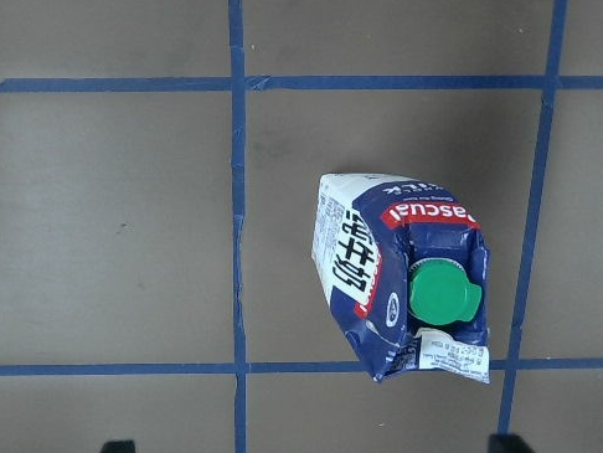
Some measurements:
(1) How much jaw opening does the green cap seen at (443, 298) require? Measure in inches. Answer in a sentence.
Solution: The true width of the green cap seen at (443, 298) is 1.4 in.
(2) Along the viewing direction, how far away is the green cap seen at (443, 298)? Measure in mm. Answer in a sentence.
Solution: From where the picture was taken, the green cap seen at (443, 298) is about 281 mm away.
